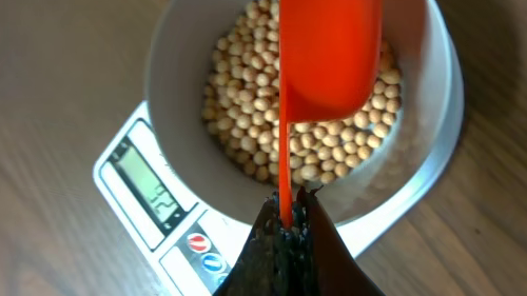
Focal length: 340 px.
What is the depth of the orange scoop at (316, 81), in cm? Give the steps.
Actual size ≈ 2.8 cm
Opposite edges: (280, 81), (373, 81)
Size in the image = 373 − 280 = 93 px
Distance from the camera = focal length × actual size ÷ size in the image = 340 × 2.8 ÷ 93 = 10.2 cm
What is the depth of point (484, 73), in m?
0.186
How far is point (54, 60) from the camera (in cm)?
27.1
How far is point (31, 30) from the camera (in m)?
0.281
